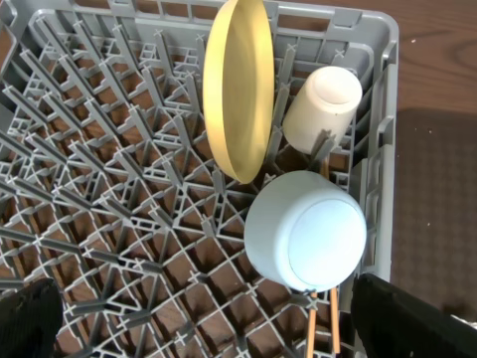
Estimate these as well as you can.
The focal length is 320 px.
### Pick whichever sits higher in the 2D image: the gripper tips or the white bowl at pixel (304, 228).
The white bowl at pixel (304, 228) is higher in the 2D image.

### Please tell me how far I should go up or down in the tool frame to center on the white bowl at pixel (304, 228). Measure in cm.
Go 8.8 centimetres down.

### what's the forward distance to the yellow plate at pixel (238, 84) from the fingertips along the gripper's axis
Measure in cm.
Approx. 29.5 centimetres.

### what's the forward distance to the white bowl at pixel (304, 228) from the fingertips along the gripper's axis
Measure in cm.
Approx. 16.1 centimetres.

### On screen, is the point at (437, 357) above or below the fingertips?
The point at (437, 357) appears below the fingertips in the image.

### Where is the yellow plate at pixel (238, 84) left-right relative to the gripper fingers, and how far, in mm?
About 39 millimetres right, I think.

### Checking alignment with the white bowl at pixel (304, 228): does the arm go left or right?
From what I can see, right.

